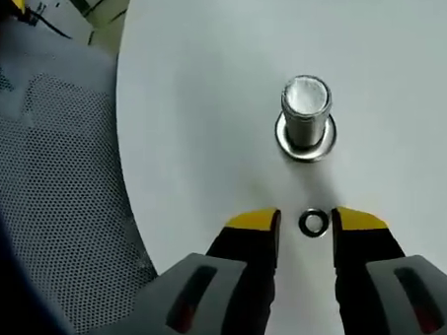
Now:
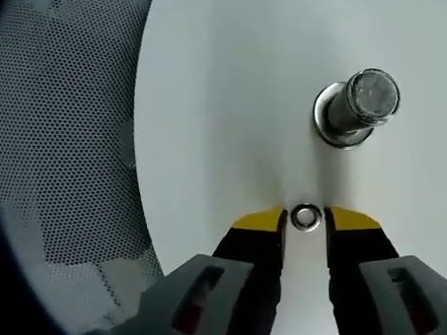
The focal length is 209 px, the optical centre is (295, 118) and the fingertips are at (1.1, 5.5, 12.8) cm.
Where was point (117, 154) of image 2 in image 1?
[124, 242]
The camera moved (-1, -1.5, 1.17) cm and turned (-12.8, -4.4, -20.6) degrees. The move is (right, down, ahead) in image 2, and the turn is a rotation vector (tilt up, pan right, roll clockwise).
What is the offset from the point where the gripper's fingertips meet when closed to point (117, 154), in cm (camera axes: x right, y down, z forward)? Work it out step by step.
In image 1: (124, 242)
Lens distortion: too large to triangulate
Estimated depth ≈ 14.0 cm
Right of the camera ≈ -16.5 cm
Down from the camera ≈ 3.3 cm
Offset = (right, down, depth) − fingertips = (-16.5, 3.3, 14.0) − (1.1, 5.5, 12.8) = (-17.6, -2.2, 1.2) cm
Between the fingers? no
